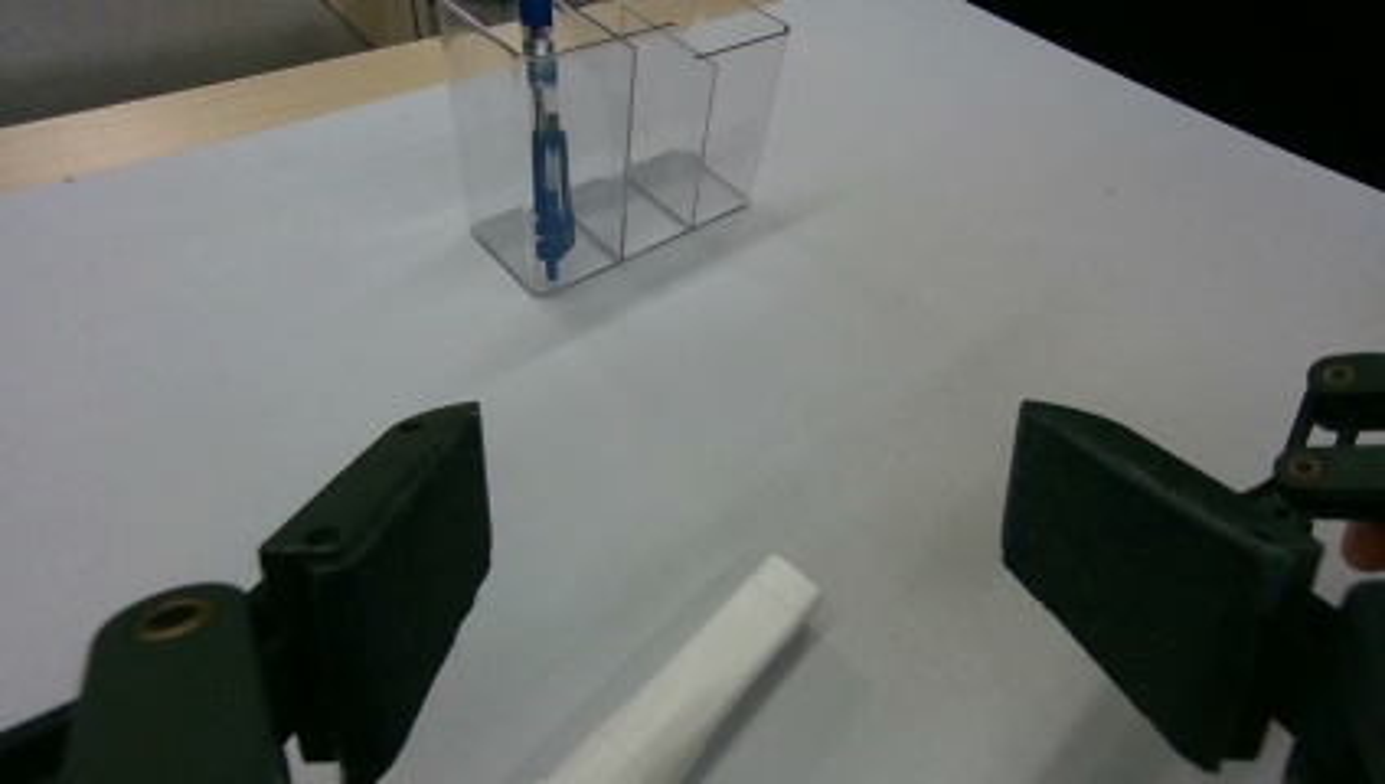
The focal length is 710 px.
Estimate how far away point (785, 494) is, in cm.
24.6
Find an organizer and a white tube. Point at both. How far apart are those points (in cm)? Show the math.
Organizer: pixel (661, 83), depth ~ 25.7 cm
White tube: pixel (641, 749), depth ~ 16.7 cm
Gap in the image plane ~ 19.7 cm
Depth gap = 25.7 - 16.7 = 9.0 cm
Distance = sqrt(gap in the image plane**2 + depth gap**2) = sqrt(19.7**2 + 9.0**2) = 21.7 cm
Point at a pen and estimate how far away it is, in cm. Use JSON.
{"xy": [556, 223], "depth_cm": 27.0}
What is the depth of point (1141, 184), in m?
0.415
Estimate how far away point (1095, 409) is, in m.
0.290
